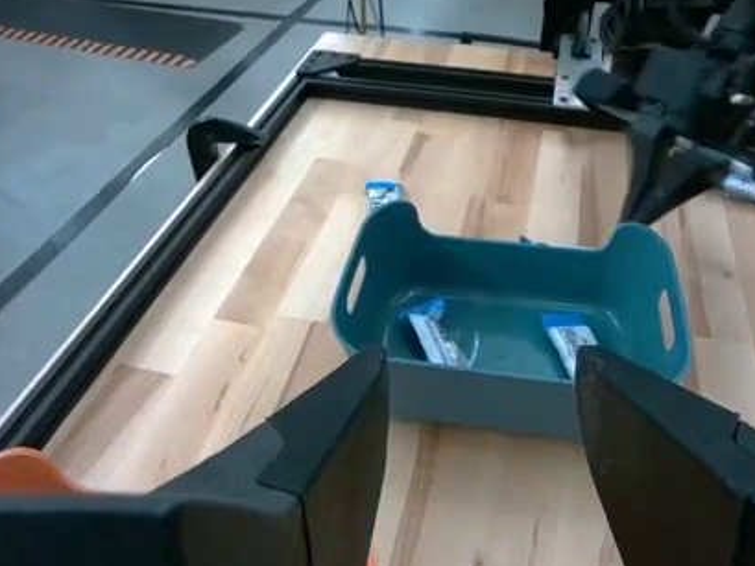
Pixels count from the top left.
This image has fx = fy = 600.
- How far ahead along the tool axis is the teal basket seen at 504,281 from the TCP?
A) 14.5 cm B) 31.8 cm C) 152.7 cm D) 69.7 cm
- B
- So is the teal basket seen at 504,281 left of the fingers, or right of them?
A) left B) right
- B
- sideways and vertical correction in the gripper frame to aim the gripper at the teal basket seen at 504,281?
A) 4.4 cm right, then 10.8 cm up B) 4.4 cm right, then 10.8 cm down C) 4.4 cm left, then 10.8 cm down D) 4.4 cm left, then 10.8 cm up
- B
